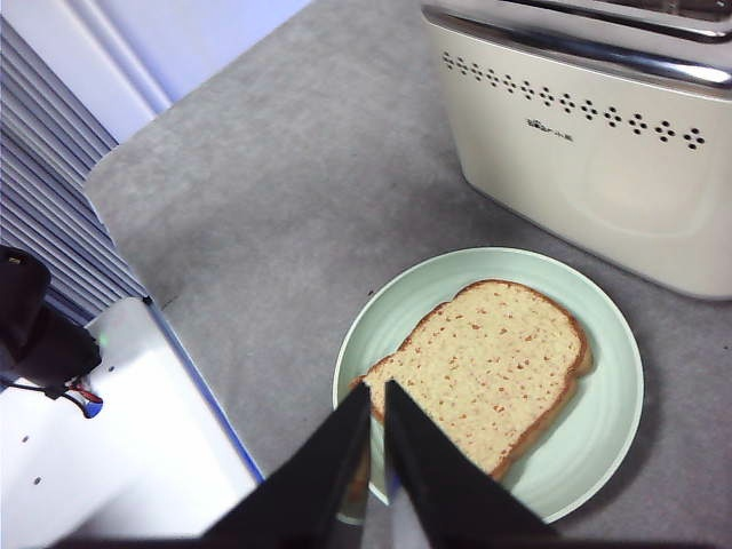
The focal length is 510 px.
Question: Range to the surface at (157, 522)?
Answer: Maybe 38.9cm.

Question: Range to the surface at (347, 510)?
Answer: Maybe 8.5cm.

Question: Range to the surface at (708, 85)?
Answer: Maybe 21.6cm.

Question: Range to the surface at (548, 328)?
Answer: Maybe 34.7cm.

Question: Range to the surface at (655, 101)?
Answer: Maybe 23.8cm.

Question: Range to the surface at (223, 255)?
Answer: Maybe 52.0cm.

